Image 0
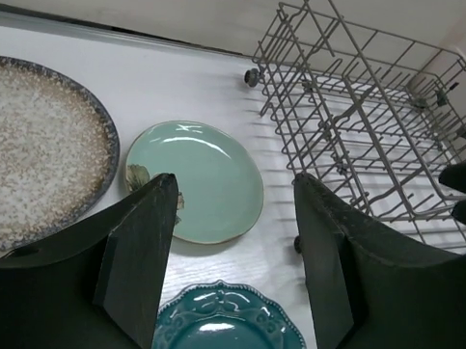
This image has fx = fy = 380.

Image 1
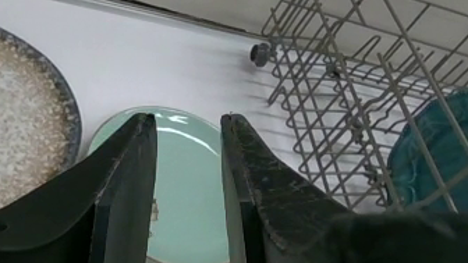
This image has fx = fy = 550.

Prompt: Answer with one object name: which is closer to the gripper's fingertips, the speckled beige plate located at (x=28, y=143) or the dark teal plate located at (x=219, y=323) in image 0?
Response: dark teal plate

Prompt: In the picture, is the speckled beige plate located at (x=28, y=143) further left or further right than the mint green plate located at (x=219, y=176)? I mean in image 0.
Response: left

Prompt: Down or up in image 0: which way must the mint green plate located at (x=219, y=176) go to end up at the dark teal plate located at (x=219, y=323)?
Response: down

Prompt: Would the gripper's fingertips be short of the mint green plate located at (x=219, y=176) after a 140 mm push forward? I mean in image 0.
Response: yes

